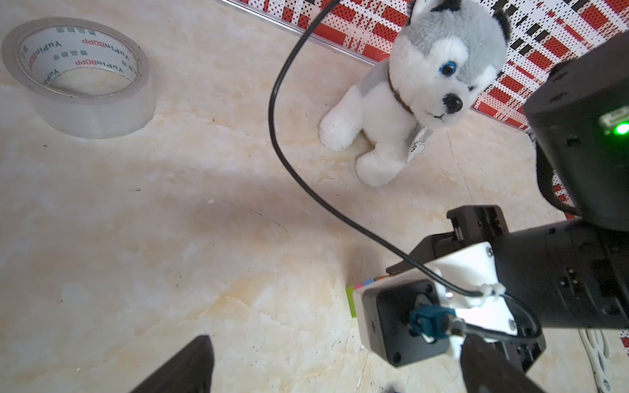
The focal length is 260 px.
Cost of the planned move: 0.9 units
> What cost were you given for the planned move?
0.9 units
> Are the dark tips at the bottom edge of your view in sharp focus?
No, the dark tips at the bottom edge look blurry.
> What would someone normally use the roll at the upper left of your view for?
Sealing or sticking things together
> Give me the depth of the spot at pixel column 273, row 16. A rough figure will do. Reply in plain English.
48 cm.
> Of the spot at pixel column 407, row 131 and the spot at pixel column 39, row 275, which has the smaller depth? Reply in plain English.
I'd say the spot at pixel column 39, row 275.
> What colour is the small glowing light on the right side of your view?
The small glowing light is green.
